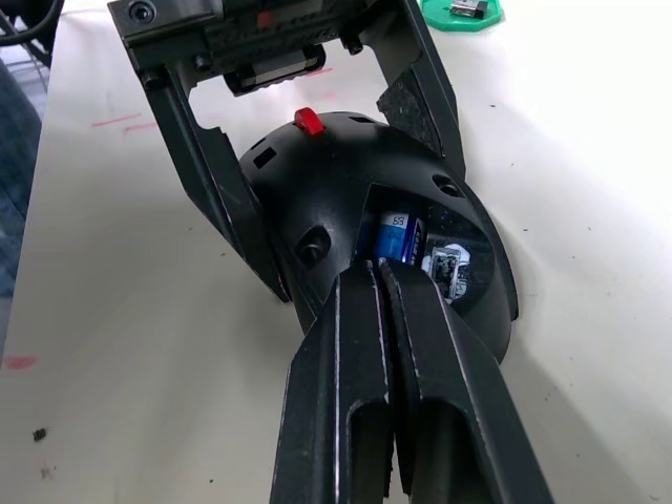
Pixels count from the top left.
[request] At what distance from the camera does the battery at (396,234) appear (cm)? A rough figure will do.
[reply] 10 cm
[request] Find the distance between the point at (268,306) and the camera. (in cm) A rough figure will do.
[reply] 12 cm
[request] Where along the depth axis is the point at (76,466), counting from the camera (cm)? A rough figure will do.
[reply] 9 cm
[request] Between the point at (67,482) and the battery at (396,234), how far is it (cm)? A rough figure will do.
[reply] 10 cm
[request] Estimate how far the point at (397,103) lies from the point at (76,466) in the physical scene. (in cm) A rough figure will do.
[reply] 13 cm
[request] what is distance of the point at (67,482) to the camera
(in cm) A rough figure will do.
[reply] 9 cm
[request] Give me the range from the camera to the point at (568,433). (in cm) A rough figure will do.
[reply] 9 cm
